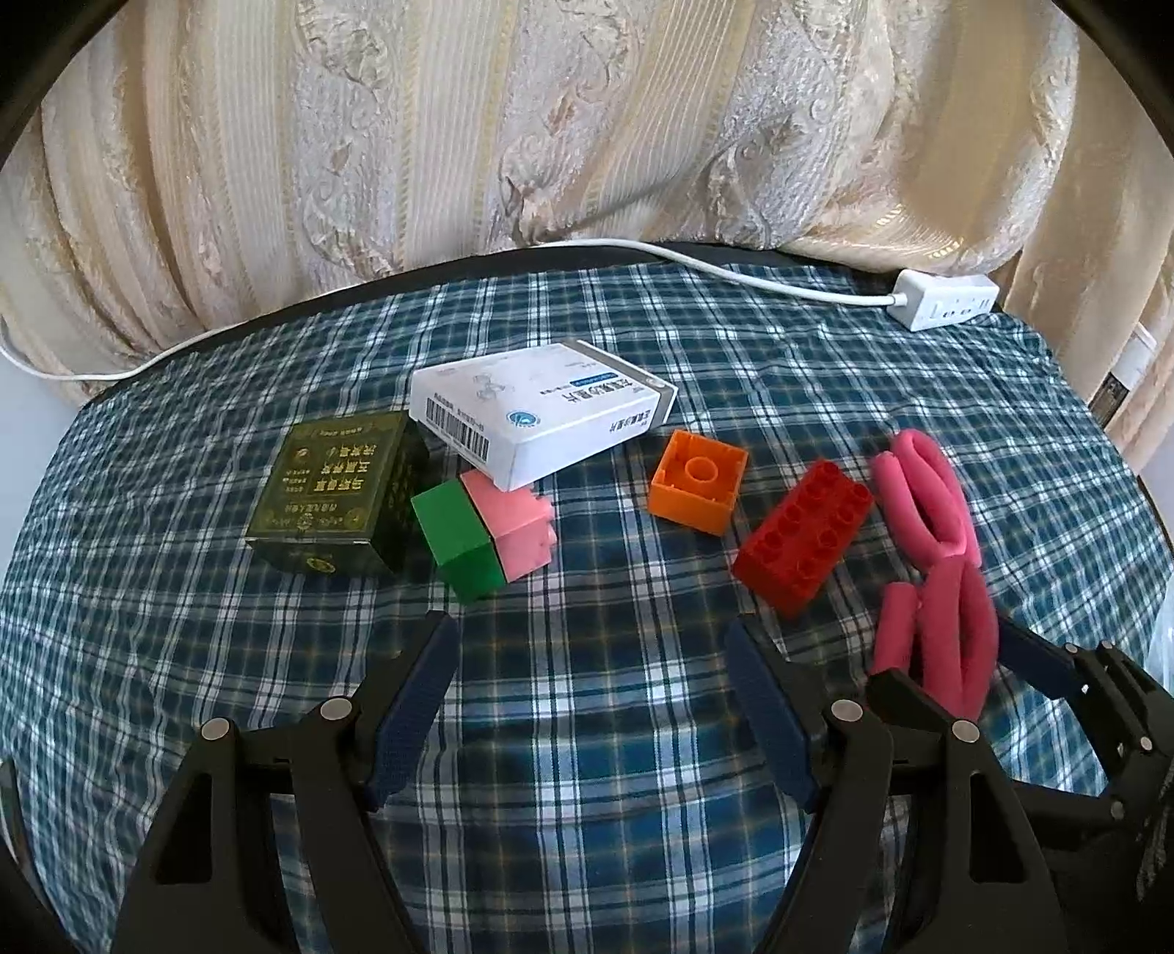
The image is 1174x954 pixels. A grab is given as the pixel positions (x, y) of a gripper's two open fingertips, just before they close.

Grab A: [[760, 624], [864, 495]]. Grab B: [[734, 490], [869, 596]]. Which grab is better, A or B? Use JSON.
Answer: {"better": "A", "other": "blocked"}

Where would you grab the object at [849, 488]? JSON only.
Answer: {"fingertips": [[755, 509], [854, 568]]}

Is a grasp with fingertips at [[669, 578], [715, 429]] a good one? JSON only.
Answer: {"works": true}

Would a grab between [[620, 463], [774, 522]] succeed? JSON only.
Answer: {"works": false, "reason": "blocked"}

